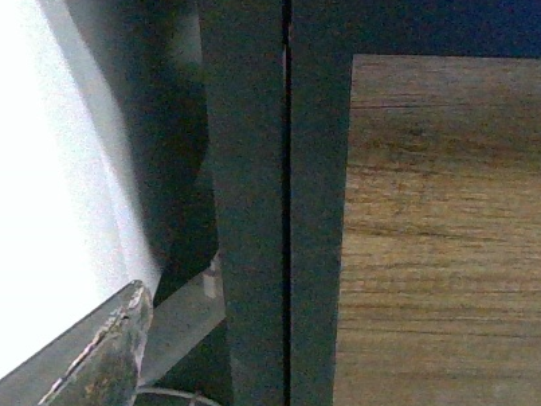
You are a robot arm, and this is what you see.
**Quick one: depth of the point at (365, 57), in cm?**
21.3 cm

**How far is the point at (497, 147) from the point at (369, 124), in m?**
0.060 m

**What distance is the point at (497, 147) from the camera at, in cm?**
23.6 cm

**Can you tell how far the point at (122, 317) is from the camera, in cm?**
8.9 cm

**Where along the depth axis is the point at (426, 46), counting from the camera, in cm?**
20.0 cm

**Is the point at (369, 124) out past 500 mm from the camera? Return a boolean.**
False

